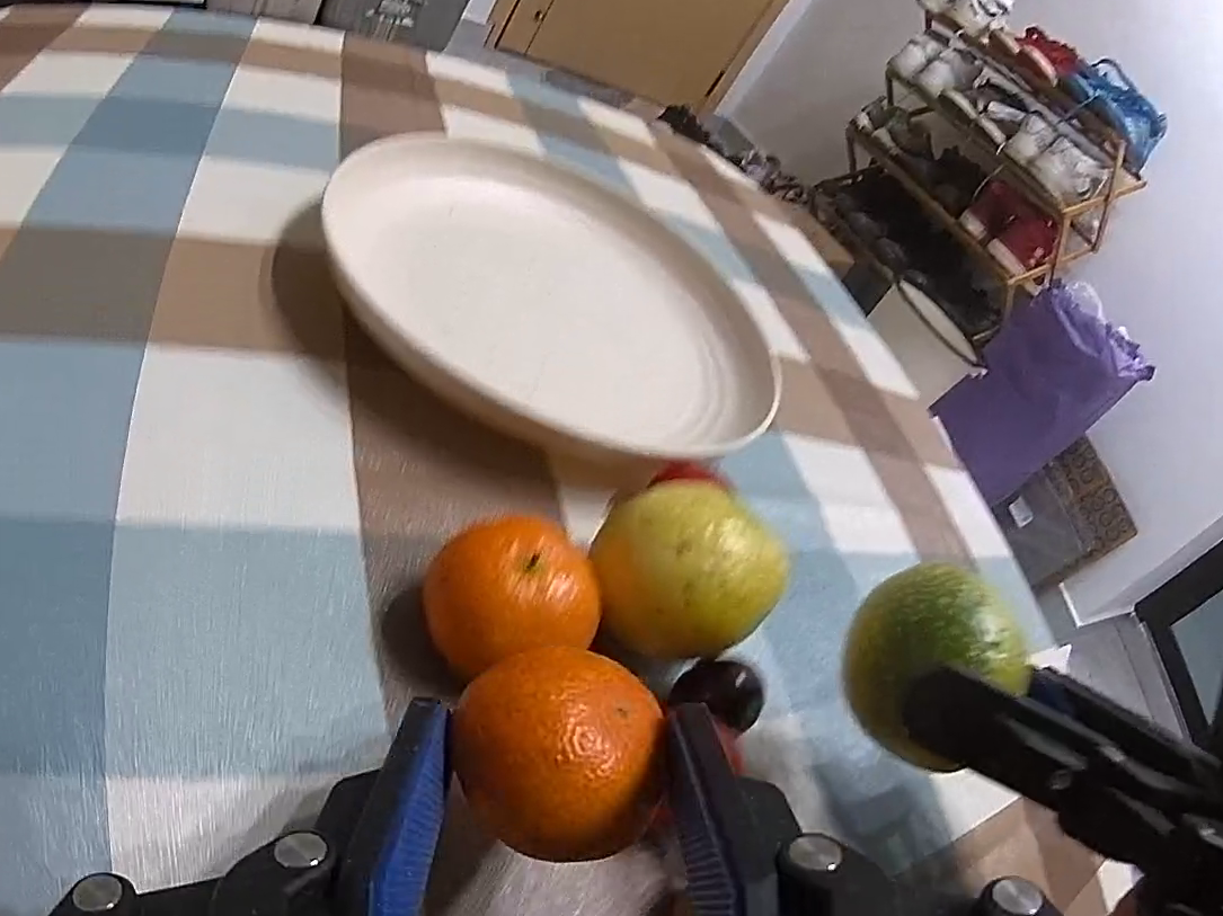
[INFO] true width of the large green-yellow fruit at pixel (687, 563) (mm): 54
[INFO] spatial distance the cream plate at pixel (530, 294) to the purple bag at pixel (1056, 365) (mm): 1460
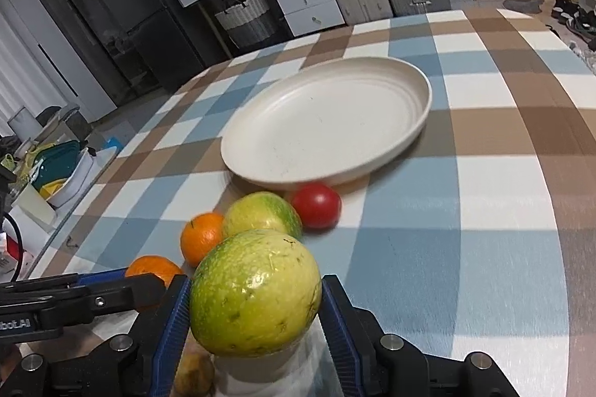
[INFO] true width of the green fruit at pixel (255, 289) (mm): 47
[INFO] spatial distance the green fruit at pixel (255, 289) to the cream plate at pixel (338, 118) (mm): 228
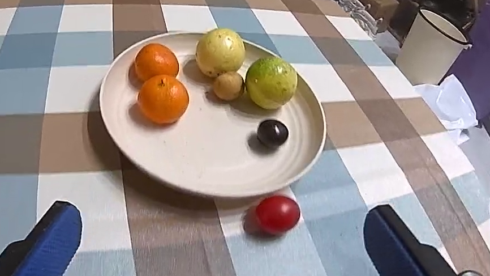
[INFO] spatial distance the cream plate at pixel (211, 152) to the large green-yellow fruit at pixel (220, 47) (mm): 113
